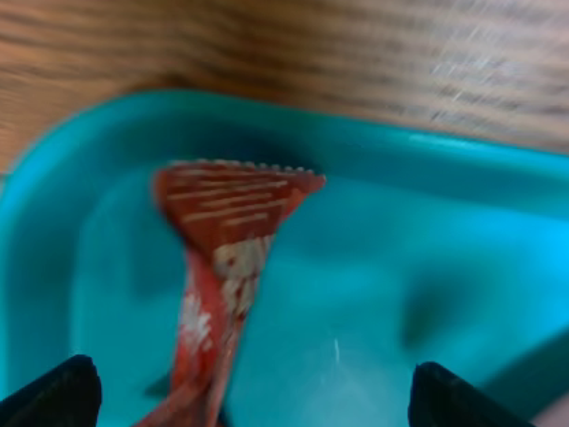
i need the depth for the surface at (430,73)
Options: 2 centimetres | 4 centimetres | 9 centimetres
9 centimetres
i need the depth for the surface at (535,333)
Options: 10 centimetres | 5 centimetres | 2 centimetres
10 centimetres
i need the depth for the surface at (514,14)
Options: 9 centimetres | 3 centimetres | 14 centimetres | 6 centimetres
9 centimetres
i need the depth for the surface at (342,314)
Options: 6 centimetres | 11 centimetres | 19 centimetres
11 centimetres
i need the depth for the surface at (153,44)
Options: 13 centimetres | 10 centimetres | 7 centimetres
10 centimetres
